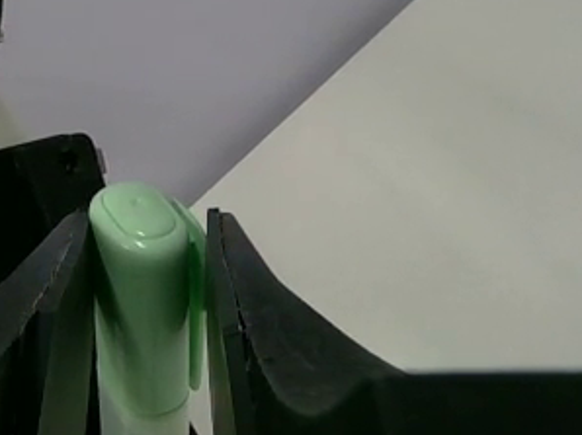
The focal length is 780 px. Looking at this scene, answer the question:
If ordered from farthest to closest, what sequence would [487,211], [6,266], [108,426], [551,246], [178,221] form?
[487,211], [551,246], [6,266], [108,426], [178,221]

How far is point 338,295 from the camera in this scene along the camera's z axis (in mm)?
538

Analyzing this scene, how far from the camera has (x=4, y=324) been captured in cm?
8.9

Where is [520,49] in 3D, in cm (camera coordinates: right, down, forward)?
(16.6, -12.4, 58.1)

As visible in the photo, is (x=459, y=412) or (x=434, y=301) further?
(x=434, y=301)

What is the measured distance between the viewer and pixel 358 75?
2.285ft

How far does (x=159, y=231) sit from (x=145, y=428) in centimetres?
5.1

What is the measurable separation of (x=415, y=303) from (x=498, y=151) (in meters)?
0.12

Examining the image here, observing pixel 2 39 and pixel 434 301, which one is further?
pixel 2 39

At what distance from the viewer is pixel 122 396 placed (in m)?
0.16

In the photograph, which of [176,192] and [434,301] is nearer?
[434,301]

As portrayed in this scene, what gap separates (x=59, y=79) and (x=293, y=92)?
0.23 m

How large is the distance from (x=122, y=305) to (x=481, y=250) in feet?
1.23

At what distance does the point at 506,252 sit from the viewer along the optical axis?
47.5 centimetres

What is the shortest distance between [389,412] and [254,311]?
6.1cm

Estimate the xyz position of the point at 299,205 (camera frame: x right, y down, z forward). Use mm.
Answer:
(6, -10, 628)

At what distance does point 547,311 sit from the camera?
43.4cm

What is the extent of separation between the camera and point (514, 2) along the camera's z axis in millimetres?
620

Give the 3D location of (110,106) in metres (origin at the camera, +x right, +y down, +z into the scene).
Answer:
(-0.171, -0.105, 0.711)

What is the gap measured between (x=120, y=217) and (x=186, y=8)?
58.9 cm

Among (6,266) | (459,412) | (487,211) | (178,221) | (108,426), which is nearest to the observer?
(459,412)

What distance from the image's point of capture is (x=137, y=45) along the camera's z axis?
0.69 m

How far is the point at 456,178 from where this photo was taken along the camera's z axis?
1.764 feet
